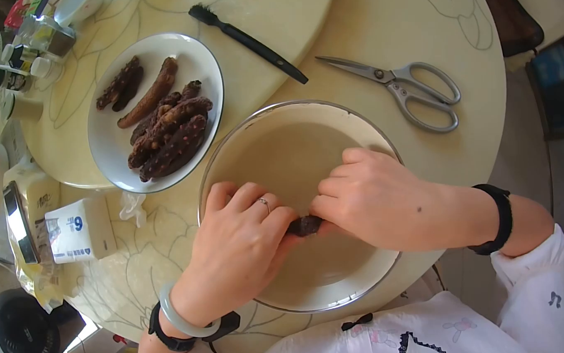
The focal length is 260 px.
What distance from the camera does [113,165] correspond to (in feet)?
0.827

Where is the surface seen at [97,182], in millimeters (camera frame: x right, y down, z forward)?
(-265, 3, 297)

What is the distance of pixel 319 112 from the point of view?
231mm

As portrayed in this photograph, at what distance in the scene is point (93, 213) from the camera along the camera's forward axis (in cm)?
29.6

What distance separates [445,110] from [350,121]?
17.1cm

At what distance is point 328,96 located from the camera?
0.309 metres

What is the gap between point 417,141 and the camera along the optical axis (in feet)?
0.987

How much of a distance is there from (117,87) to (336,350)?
1.306ft

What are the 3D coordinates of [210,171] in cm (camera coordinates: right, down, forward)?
(-6.8, -0.5, 23.8)

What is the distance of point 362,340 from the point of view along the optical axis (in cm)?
22.6

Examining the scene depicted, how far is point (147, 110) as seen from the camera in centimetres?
25.4

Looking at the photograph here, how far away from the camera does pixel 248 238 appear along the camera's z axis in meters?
0.200

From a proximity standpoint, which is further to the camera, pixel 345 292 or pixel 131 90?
pixel 131 90

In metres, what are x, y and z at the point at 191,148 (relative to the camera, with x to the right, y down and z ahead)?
(-0.093, -0.031, 0.251)

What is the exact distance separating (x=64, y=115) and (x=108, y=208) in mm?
180

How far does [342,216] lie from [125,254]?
1.087 feet

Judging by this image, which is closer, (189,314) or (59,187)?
(189,314)

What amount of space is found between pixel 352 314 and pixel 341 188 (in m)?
0.208

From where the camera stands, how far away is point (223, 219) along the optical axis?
0.712 ft

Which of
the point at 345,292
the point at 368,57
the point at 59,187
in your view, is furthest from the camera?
the point at 59,187

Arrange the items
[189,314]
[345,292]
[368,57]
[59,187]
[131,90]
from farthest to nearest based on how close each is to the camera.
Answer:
[59,187], [368,57], [131,90], [345,292], [189,314]

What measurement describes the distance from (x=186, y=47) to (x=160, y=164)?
142 mm
